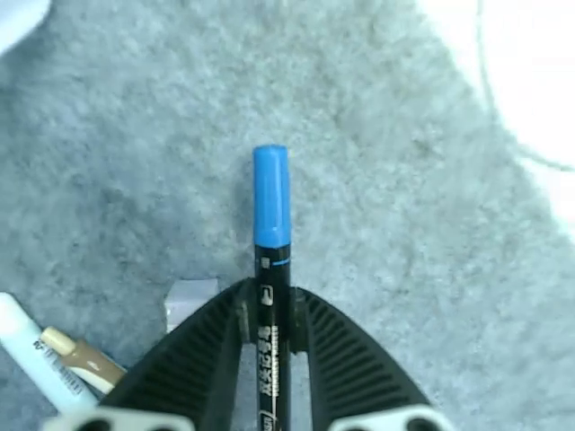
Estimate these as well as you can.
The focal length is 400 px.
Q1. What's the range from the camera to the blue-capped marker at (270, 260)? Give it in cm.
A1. ~11.7 cm

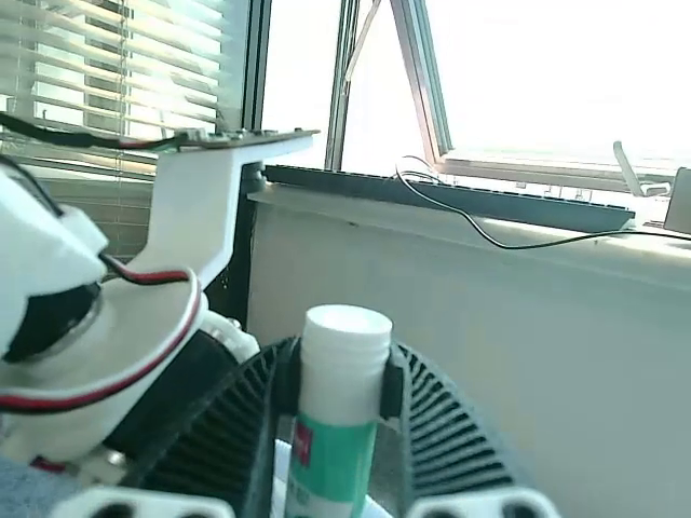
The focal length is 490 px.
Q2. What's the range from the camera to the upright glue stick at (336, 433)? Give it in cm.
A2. ~11.3 cm

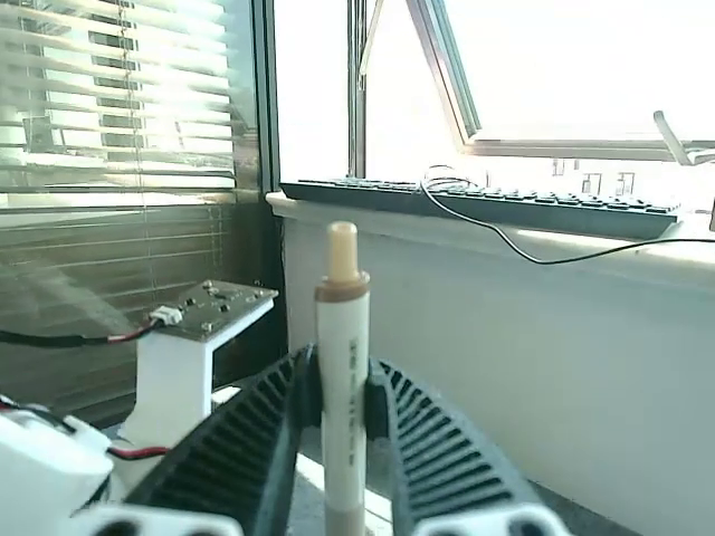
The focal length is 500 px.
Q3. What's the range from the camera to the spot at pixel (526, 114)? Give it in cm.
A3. ~93.0 cm

